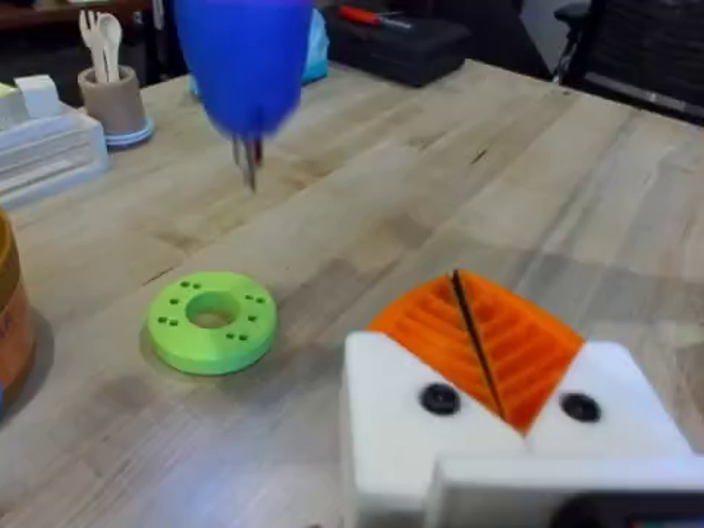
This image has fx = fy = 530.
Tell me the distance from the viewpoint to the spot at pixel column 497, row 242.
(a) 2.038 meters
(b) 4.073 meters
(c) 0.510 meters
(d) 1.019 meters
(c)
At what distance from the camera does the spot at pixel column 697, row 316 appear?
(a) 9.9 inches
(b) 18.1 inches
(b)
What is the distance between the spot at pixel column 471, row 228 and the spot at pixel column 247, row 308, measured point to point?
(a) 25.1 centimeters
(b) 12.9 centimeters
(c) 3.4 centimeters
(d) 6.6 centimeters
(a)
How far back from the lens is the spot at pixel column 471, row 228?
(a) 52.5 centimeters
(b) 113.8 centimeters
(a)
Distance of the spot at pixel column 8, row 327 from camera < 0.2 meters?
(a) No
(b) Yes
(a)
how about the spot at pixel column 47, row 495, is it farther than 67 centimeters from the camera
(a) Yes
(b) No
(b)
